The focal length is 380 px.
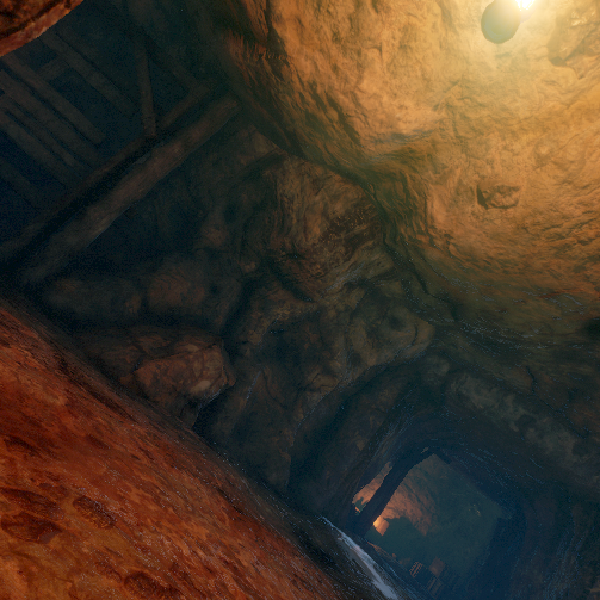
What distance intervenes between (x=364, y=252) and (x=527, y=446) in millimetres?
6612

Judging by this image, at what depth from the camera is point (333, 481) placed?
30.5 feet

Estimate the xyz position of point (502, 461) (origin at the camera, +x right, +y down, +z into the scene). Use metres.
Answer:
(6.03, 4.82, 10.89)

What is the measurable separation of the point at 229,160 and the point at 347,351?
185 inches

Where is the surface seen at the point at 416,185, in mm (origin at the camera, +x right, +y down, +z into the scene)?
(1706, -1641, 5707)

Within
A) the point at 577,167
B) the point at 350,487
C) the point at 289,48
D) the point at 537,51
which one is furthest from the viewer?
the point at 350,487

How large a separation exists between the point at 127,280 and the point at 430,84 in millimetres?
5238

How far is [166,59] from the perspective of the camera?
21.7ft

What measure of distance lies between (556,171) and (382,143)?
2091 millimetres

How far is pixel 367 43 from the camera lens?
4523 mm

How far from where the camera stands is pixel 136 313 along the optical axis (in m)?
6.36

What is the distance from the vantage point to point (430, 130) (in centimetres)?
495

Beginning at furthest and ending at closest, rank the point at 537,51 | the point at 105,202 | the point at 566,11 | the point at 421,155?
1. the point at 105,202
2. the point at 421,155
3. the point at 537,51
4. the point at 566,11

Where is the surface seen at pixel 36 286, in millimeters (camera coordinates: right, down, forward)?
(-3709, -158, 5458)

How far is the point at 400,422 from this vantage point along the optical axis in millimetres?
10759

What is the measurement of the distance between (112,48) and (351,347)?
7.53m

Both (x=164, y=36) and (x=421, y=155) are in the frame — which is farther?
(x=164, y=36)

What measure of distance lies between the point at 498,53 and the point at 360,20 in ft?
4.85

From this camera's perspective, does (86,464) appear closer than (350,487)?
Yes

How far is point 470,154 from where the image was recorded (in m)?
4.89

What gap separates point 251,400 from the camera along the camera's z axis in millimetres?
7814

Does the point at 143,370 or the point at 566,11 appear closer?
the point at 566,11

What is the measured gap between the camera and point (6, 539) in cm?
114
